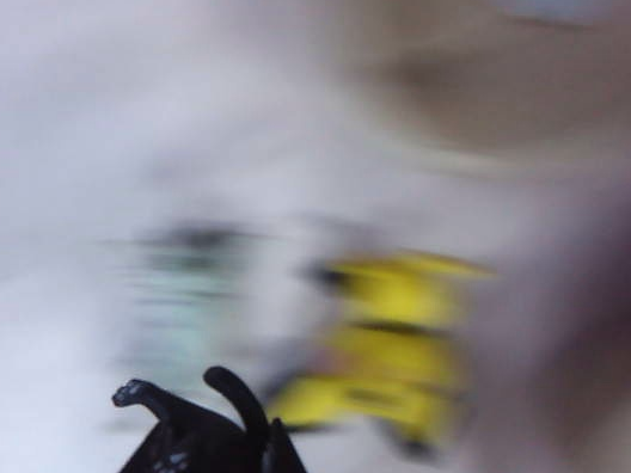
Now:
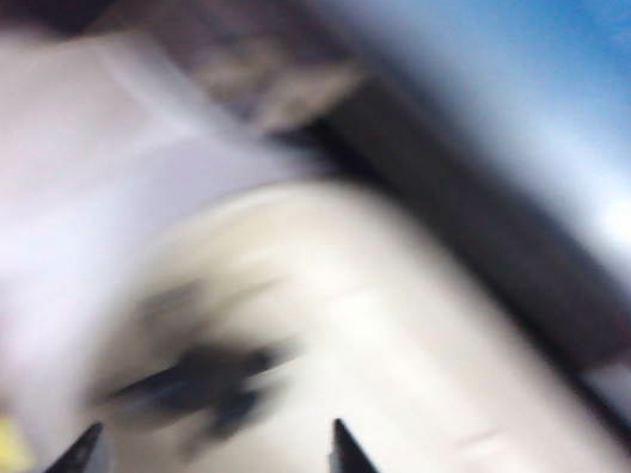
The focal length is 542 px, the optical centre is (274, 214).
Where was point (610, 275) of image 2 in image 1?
out of view
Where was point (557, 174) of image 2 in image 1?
out of view
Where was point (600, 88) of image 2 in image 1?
out of view
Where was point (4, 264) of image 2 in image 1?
[486, 242]
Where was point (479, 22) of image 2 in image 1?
out of view
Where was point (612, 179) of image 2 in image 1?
out of view
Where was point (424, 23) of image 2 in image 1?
out of view
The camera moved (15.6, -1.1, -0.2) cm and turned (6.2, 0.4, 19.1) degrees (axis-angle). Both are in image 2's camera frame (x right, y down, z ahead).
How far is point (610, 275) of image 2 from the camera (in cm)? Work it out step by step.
In image 1: out of view, so can't triangulate
Depth by eye ~ 20.0 cm
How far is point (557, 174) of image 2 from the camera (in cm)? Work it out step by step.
In image 1: out of view, so can't triangulate
Depth by eye ~ 19.9 cm
